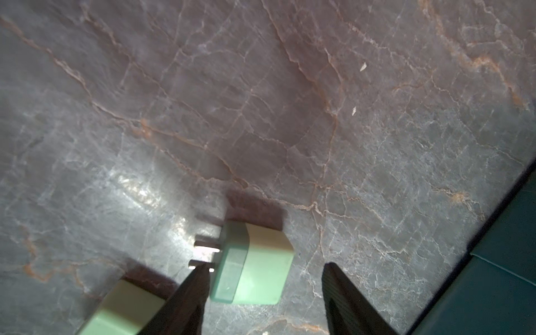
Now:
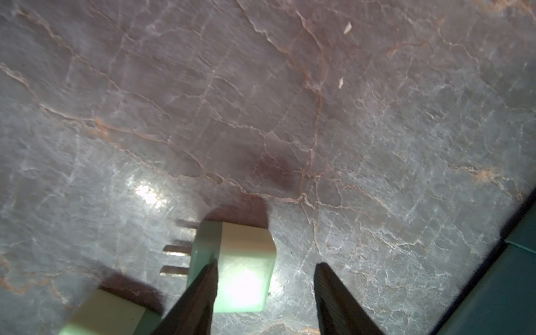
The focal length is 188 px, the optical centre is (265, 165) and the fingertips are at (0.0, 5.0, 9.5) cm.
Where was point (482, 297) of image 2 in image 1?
[451, 300]
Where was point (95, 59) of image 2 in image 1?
[150, 68]
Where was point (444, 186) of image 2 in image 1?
[427, 204]
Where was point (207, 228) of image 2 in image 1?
[233, 227]
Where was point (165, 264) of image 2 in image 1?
[187, 258]
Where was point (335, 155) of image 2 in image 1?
[343, 171]
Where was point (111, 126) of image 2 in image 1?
[155, 129]
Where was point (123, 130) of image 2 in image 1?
[166, 133]
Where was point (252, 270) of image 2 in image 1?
[273, 266]
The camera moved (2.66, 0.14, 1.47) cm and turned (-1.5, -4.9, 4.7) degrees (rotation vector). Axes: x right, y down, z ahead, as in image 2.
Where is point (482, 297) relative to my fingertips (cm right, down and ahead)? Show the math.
Match in image 1: (451, 300)
Lens distortion: small
Corrected for the turn = (451, 300) rotated by (1.5, 4.9, -4.7) degrees = (493, 288)
Disparity in x = 493 − 482 = 11 px
Pixels from centre = 493 − 265 = 228 px
Depth = (focal length × move right − pixels from centre × move ahead) / disparity = (188 × 2.66 − 228 × 1.47) / 11 = (500.08 − 335.16) / 11 = 164.92 / 11 = 15.0 cm
Right of the camera ≈ 17.4 cm
Down from the camera ≈ 9.9 cm
Offset = (right, down, depth) − fingertips = (17.4, 9.9, 15.0) − (0.0, 5.0, 9.5) = (17.4, 4.9, 5.5) cm
Between the fingers? no
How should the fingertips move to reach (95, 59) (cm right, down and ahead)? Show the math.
Match in image 1: (150, 68)
Lens distortion: small
Corrected for the turn = (150, 68) rotated by (1.5, 4.9, -4.7) degrees = (162, 75)
Disparity in x = 162 − 95 = 67 px
Pixels from centre = 162 − 265 = -103 px
Depth = (focal length × move right − pixels from centre × move ahead) / disparity = (188 × 2.66 − (-103) × 1.47) / 67 = (500.08 − (-151.41)) / 67 = 651.49 / 67 = 9.7 cm
Right of the camera ≈ -8.9 cm
Down from the camera ≈ -5.2 cm
Offset = (right, down, depth) − fingertips = (-8.9, -5.2, 9.7) − (0.0, 5.0, 9.5) = (-8.9, -10.2, 0.2) cm
Between the fingers? no
